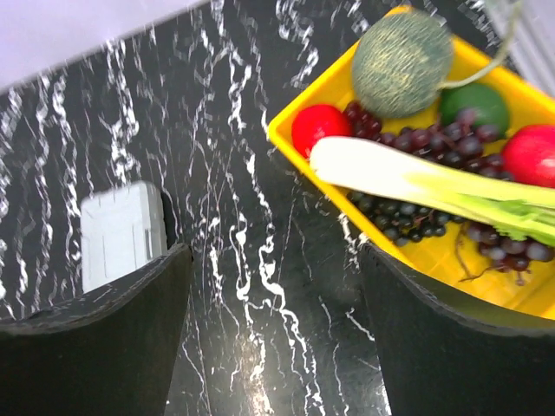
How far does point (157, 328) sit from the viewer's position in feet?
0.346

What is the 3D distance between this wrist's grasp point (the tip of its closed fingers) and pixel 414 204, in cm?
28.2

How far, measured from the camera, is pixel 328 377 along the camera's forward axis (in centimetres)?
41.3

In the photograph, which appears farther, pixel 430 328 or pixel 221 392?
pixel 221 392

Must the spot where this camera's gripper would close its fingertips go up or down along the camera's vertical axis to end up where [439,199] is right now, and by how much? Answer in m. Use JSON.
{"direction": "up", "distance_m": 0.032}

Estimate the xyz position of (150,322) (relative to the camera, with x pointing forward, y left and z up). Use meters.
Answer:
(0.100, 0.039, -0.033)

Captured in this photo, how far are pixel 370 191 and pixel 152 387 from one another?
31.7 cm

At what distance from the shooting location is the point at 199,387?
1.470 ft

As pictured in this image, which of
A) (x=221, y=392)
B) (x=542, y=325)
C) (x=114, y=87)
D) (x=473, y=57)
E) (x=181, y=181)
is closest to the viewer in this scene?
(x=542, y=325)

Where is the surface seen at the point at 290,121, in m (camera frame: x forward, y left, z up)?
(0.450, -0.013, 0.119)

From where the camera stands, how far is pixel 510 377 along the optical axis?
0.057m

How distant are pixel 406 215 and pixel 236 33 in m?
0.422

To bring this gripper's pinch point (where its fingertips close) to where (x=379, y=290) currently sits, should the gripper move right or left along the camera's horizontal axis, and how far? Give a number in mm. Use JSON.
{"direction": "right", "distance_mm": 37}

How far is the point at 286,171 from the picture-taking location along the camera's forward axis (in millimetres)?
492

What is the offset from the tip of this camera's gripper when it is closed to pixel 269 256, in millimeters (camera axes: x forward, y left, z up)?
(318, 14, -43)

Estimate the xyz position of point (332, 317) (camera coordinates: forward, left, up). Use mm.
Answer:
(429, -65, -134)

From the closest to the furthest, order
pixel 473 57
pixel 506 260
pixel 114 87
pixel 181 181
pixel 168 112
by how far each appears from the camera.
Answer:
pixel 506 260, pixel 473 57, pixel 181 181, pixel 168 112, pixel 114 87

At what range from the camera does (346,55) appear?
442mm

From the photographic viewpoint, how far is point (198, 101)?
56.1cm

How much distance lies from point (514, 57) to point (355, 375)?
0.478 meters

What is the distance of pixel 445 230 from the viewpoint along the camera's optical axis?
39.8 centimetres

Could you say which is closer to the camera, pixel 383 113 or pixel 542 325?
pixel 542 325

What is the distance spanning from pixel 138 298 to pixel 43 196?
24.99 inches

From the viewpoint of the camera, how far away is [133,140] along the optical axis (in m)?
0.576

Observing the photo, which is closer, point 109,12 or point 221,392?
point 221,392

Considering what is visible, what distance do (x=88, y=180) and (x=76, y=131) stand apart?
0.355ft

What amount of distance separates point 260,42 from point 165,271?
0.539 metres
